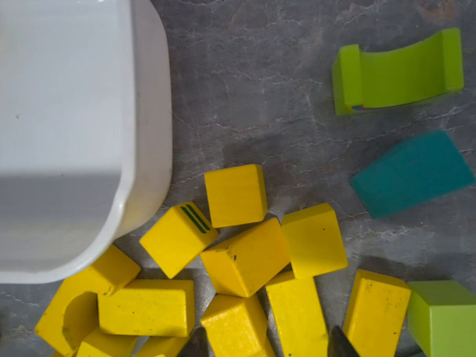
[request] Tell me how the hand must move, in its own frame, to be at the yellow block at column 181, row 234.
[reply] 1.9 inches left, 0.1 inches up and 2.4 inches forward.
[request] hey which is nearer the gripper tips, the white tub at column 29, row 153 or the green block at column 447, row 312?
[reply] The green block.
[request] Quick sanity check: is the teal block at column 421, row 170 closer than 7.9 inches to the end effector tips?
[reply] Yes.
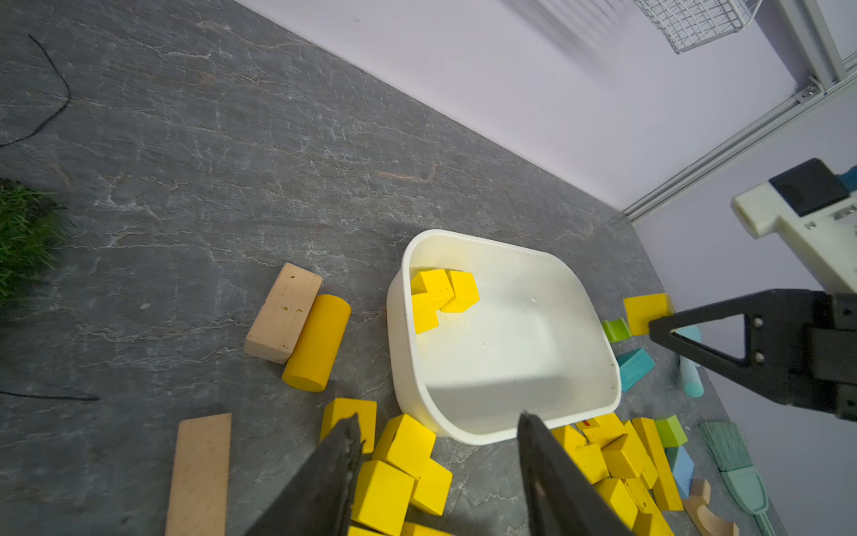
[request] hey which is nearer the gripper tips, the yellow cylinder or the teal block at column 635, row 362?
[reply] The yellow cylinder.
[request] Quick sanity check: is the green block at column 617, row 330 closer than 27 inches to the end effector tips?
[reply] Yes.
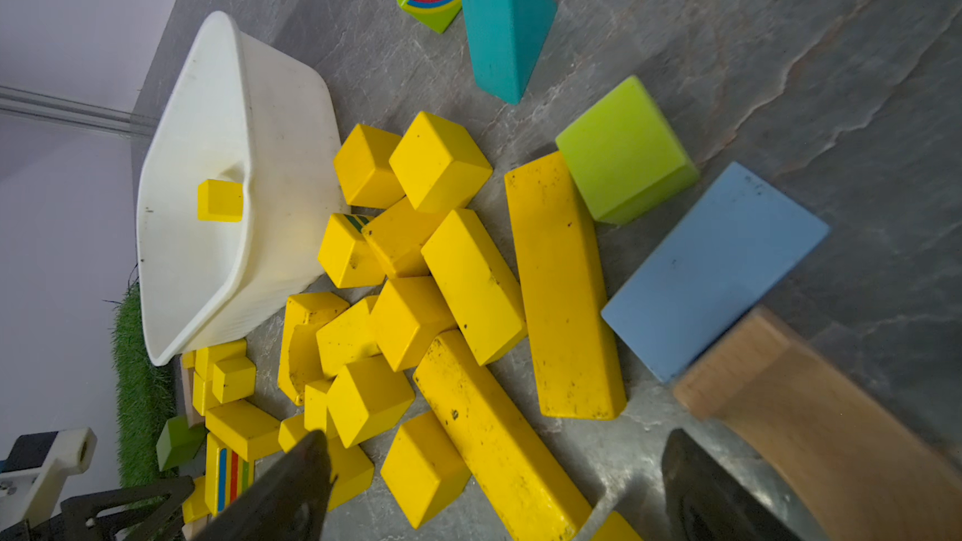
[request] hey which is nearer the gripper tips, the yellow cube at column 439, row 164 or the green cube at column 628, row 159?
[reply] The green cube.
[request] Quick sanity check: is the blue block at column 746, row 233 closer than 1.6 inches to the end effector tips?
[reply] No.
